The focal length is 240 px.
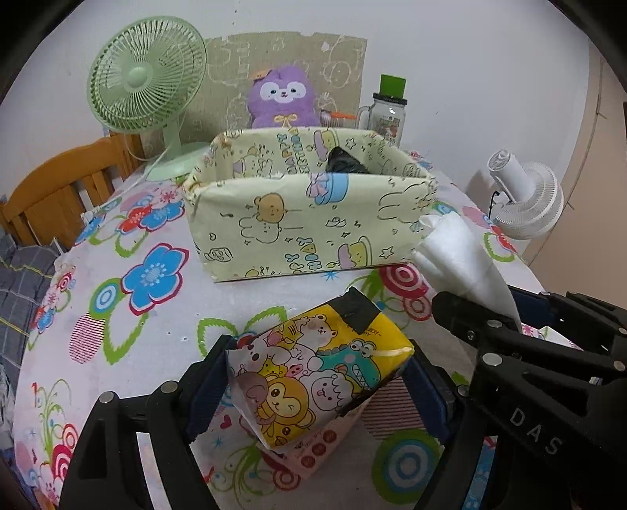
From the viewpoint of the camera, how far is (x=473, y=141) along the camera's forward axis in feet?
1.839

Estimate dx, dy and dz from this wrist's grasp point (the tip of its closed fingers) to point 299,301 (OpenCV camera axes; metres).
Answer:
(-0.014, -0.012, 0.074)

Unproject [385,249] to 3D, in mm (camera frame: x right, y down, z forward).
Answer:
(62, -22, 211)

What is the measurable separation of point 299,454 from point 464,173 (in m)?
0.864

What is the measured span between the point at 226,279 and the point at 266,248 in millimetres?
52

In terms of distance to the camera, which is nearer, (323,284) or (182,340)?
(182,340)

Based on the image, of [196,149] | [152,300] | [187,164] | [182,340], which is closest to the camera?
[182,340]

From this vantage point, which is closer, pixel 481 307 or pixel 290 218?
pixel 481 307

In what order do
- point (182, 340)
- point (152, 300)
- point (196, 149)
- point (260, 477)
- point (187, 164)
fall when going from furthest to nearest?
point (196, 149) → point (187, 164) → point (152, 300) → point (182, 340) → point (260, 477)

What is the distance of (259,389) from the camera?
0.279 ft

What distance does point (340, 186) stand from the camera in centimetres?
15.5

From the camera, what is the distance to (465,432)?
47mm

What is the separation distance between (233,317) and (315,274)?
0.084 metres

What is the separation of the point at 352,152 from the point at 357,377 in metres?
0.278

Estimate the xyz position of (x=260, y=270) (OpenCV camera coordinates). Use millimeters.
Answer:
(-48, -3, 205)

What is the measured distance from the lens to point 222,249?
17.5cm

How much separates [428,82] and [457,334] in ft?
2.193

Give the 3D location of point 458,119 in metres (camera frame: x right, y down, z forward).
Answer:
(0.418, -0.456, 0.507)

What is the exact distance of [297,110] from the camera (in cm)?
38.5

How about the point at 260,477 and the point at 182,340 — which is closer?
the point at 260,477

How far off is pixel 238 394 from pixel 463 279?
106 millimetres

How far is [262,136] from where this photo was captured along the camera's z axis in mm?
247

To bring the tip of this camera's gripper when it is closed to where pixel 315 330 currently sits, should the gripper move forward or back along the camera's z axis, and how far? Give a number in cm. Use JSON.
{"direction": "back", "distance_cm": 2.4}

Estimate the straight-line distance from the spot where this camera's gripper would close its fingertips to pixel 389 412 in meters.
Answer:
0.081

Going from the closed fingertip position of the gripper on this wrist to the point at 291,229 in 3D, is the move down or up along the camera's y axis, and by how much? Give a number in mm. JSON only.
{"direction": "up", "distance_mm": 68}

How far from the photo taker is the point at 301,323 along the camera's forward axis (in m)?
0.109

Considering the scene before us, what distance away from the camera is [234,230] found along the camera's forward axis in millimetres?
165
